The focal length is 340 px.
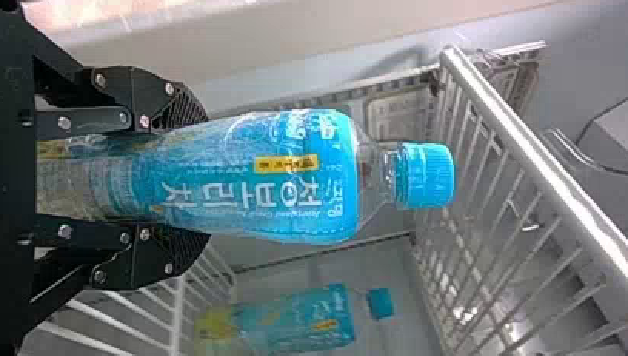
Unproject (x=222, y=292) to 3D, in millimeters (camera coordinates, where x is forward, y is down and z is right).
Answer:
(452, 154, -124)

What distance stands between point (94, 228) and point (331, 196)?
3.02 inches

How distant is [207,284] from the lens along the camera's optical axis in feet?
1.333

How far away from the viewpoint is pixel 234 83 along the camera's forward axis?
27.6cm

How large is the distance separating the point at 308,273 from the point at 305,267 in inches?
0.41

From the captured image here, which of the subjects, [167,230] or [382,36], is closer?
[167,230]

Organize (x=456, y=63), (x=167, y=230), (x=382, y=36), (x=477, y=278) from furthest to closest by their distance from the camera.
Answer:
1. (x=477, y=278)
2. (x=382, y=36)
3. (x=456, y=63)
4. (x=167, y=230)

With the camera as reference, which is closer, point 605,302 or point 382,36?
point 382,36

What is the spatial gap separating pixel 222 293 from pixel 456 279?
0.298 m

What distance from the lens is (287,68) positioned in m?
0.273

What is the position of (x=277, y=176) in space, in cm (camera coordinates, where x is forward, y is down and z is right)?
(10.7, -0.1, -1.2)

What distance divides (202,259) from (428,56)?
1.090ft

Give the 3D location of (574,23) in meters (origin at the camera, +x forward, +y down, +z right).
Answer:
(0.280, -0.131, 0.222)

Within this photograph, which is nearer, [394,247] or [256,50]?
[256,50]

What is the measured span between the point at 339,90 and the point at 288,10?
80mm

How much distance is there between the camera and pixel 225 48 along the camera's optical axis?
0.253 m

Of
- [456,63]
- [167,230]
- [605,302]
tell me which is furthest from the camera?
[605,302]

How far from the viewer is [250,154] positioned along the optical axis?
111 mm

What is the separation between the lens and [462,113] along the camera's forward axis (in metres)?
0.258

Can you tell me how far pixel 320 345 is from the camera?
1.081 ft

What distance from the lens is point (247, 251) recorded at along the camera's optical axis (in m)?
0.477

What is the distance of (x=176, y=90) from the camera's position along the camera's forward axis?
0.149m

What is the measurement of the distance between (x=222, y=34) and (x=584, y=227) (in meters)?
0.248
